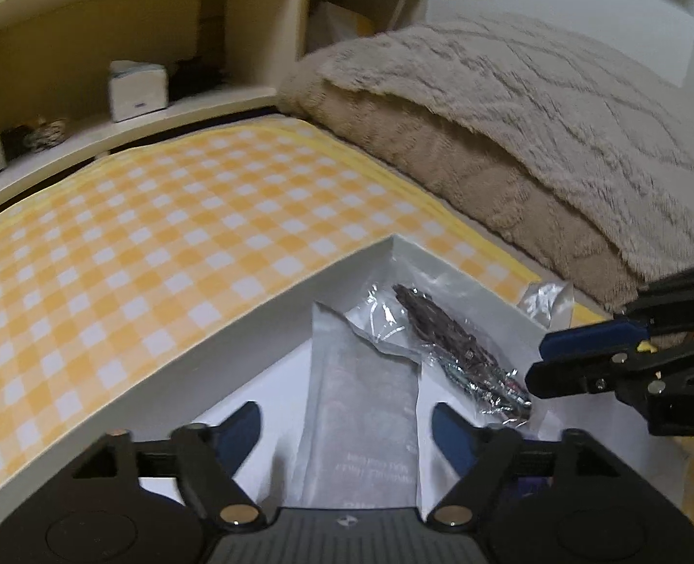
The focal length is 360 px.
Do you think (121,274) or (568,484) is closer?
(568,484)

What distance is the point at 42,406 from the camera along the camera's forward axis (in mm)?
165

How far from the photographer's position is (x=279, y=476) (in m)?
0.17

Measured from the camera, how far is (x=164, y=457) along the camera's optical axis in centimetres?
7.4

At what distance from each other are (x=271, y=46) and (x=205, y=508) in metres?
0.69

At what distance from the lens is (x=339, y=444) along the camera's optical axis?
0.16m

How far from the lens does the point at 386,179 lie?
0.42m

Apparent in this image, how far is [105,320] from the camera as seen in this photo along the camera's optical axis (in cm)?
22.2

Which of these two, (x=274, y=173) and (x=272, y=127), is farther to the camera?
(x=272, y=127)

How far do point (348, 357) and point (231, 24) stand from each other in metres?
0.75

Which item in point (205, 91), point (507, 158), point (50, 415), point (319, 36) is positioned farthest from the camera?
point (319, 36)

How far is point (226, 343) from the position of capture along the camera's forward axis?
0.18 metres

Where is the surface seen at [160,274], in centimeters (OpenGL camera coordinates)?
(-14.8, 0.9, -26.1)

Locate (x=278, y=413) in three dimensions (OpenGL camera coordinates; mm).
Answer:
(-40, -75, -195)

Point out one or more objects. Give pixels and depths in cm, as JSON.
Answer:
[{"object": "frosted white packet", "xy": [361, 398], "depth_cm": 18.2}, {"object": "shiny white wrapper", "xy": [547, 300], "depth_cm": 27.8}, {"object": "thick beige fluffy blanket", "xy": [516, 115], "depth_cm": 32.8}, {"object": "open white box", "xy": [294, 317], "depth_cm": 21.8}, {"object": "checked sheet", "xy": [152, 223], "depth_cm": 30.3}]

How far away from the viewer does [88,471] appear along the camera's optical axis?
6.1 cm

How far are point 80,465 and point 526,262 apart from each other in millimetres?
408

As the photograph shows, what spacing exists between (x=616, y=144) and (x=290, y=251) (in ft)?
1.15
